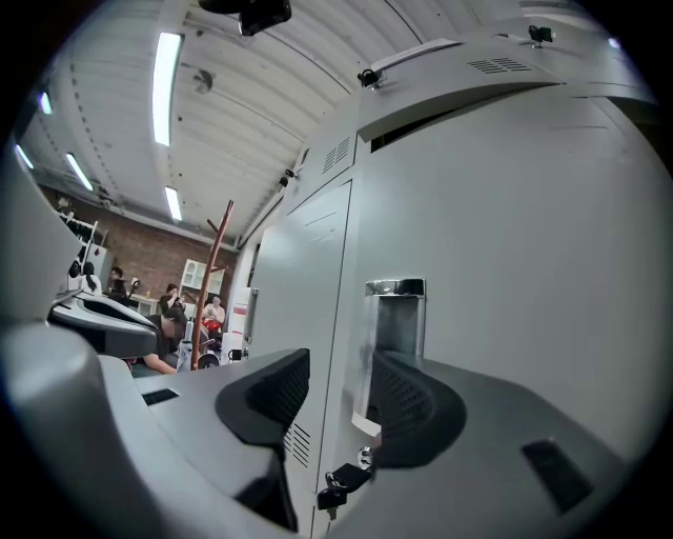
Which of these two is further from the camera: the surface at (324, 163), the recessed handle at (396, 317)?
the surface at (324, 163)
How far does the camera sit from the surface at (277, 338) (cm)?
I'd estimate 21.6 cm.
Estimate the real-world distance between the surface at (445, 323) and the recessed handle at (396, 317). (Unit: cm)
Just about 3.0 cm.
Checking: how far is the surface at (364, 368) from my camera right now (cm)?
Approximately 10.5 cm.
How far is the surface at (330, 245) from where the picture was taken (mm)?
It's roughly 186 mm from the lens.
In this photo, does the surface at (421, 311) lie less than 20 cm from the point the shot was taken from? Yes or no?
Yes.
